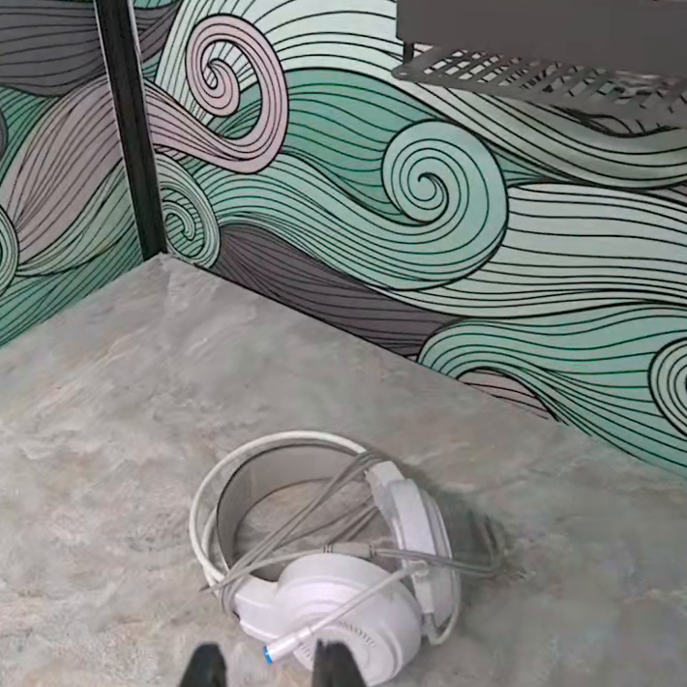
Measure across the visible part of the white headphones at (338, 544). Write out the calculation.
Physical span ≈ 15.6 cm
Edges: (238, 619), (418, 486)
Apparent span = √((418 - 238)² + (619 - 486)²) = 224 px
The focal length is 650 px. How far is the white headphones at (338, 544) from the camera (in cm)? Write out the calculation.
Distance = focal length · physical span / apparent span = 650 · 15.6 / 224 = 45.3 cm
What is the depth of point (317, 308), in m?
0.840
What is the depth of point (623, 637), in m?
0.473
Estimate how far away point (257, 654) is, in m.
0.481
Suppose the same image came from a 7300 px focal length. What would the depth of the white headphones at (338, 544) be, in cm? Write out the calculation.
Distance = focal length · physical span / apparent span = 7300 · 15.6 / 224 = 508.4 cm
